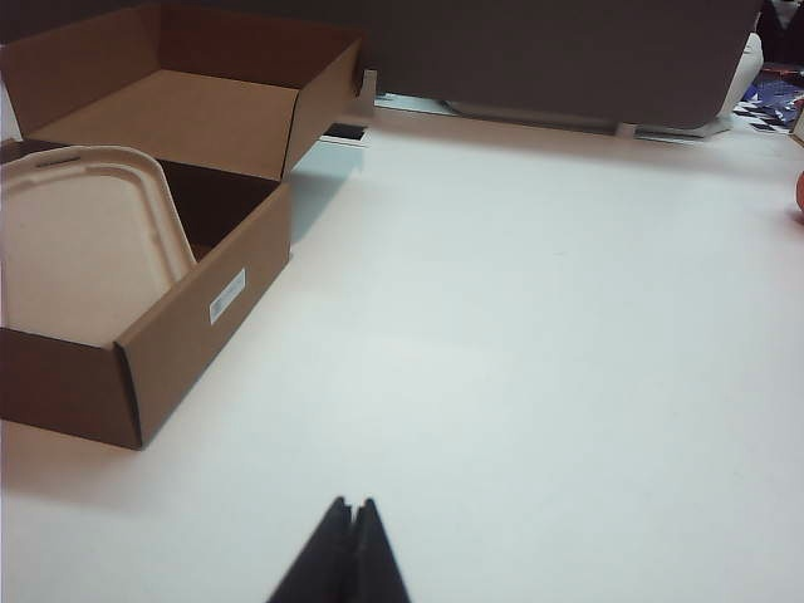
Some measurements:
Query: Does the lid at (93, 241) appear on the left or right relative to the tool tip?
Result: Left
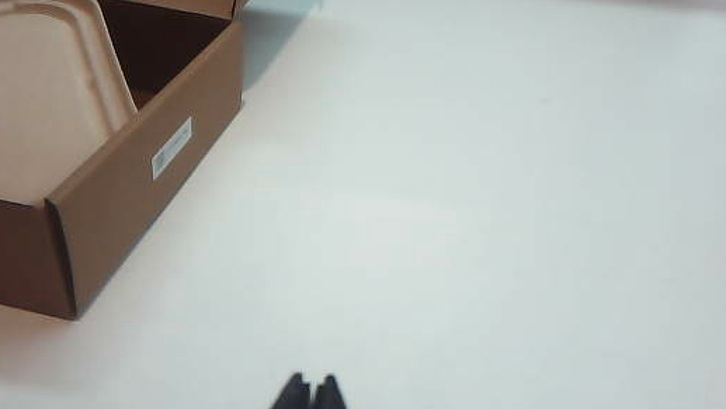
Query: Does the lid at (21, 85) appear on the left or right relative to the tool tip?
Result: Left
